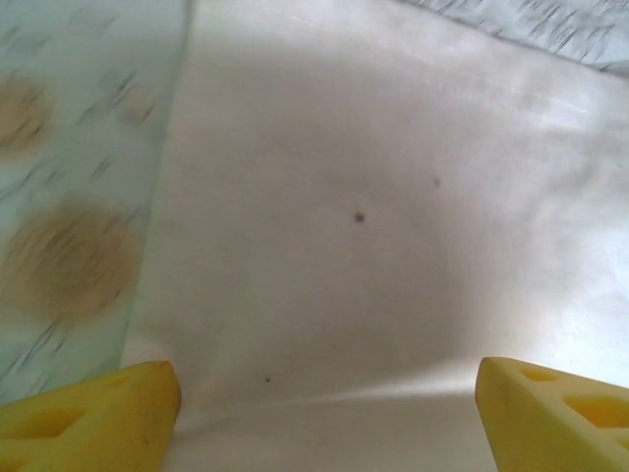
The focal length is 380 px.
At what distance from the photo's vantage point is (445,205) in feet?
0.364

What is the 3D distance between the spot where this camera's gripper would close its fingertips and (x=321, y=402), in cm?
1.2

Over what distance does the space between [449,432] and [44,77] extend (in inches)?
5.58

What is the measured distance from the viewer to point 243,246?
99 mm

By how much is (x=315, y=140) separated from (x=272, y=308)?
0.154ft

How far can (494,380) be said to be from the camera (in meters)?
0.084

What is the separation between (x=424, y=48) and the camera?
0.112 meters

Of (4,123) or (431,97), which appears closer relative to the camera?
(4,123)

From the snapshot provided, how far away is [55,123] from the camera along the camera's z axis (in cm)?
9.4

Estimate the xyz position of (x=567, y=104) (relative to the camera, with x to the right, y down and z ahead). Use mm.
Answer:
(79, -42, 120)

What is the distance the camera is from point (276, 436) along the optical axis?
99 mm

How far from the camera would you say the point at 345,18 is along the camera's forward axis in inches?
4.27

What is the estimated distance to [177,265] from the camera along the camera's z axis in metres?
0.097

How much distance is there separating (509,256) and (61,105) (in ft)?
0.422

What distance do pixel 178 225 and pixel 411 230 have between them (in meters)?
0.063

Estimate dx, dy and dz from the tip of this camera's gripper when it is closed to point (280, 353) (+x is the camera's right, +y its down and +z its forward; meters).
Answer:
(-0.011, -0.004, 0.006)

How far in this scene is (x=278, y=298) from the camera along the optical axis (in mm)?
100

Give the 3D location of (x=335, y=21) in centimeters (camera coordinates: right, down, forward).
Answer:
(0.5, -6.1, 10.8)

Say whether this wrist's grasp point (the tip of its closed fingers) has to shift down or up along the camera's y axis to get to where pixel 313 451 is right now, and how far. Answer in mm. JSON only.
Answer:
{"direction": "down", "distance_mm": 22}

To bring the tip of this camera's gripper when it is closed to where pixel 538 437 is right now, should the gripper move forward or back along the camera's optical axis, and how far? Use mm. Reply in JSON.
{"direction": "back", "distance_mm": 25}

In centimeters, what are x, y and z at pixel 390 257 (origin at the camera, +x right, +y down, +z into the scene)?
(2.0, 0.6, 10.6)

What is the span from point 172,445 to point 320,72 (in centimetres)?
10.5

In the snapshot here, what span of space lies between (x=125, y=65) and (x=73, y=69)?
0.49 inches
